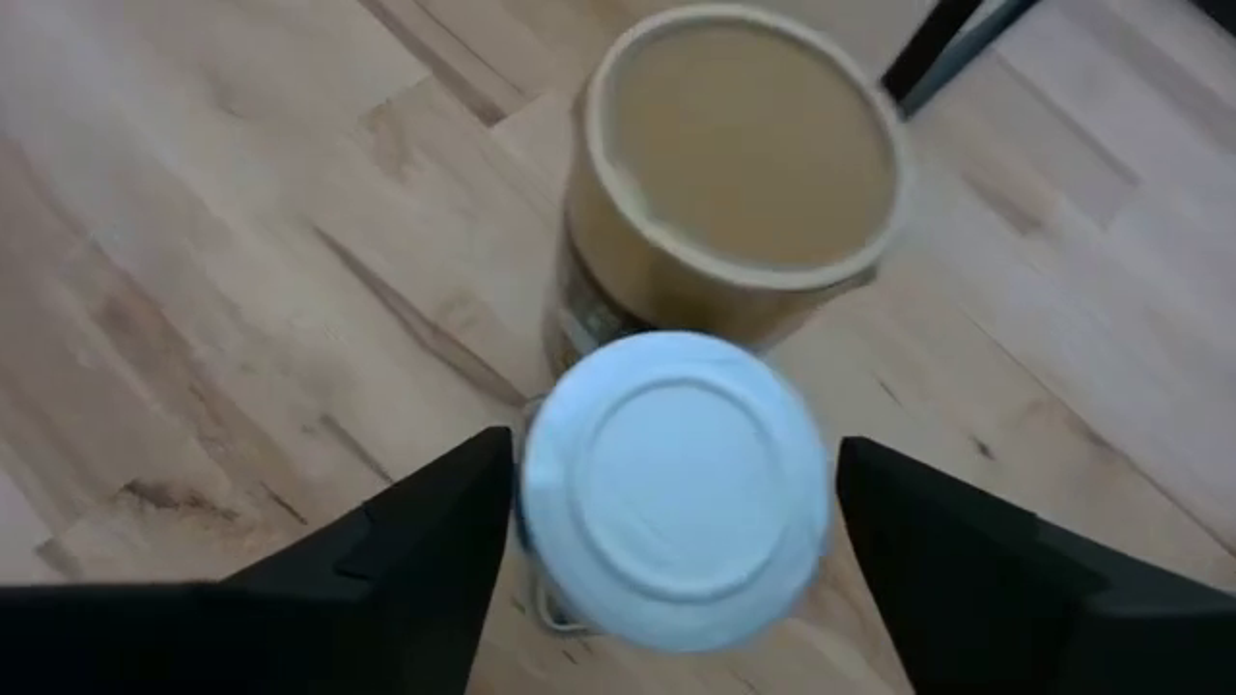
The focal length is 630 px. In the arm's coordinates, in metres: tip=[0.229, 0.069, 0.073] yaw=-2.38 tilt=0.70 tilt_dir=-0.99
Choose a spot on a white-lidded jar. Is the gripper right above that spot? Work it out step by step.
White-lidded jar: pixel (674, 489)
Going straight down, the gripper lands at: (681, 459)
Error right in the picture ≈ -0.006 m
Error up in the picture ≈ -0.008 m
Picture right, in the arm's axes = (cos(yaw), sin(yaw)) = (cos(-2.38), sin(-2.38)) = (-0.724, -0.690)
Picture up, in the arm's axes = (-sin(yaw), cos(yaw)) = (0.690, -0.724)
Move = error right × picture right + error up × picture up = -0.006 × (-0.724, -0.690) + (-0.008) × (0.690, -0.724) = (-0.001, 0.010) m
Goal = tip + move = (0.229, 0.069) + (-0.001, 0.010) = (0.228, 0.079) m
Distance to move = √((-0.001)² + 0.010²) = 0.010 m
Lined up (within 0.02 m)? 0.010 < 0.02, so yes
